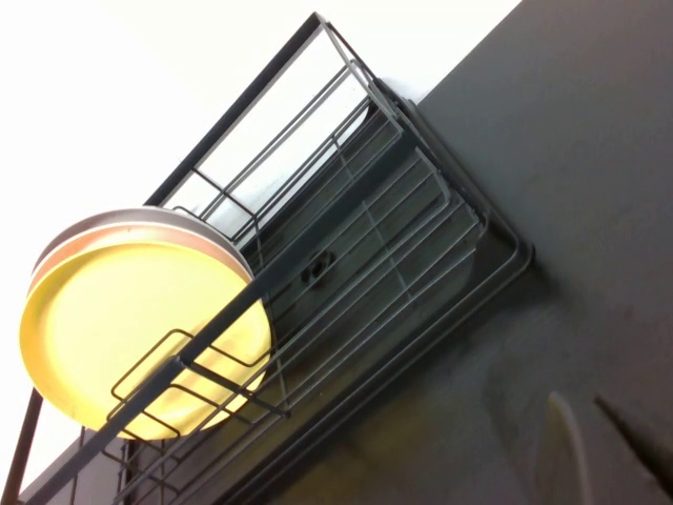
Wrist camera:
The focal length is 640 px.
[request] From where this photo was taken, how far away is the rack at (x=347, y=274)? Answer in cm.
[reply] 56.4
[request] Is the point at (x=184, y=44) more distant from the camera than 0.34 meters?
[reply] yes
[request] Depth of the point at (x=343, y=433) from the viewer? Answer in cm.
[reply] 44.9
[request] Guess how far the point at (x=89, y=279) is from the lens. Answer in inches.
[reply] 19.7
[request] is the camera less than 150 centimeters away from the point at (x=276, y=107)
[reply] yes
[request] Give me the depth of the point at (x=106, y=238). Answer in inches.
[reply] 18.8
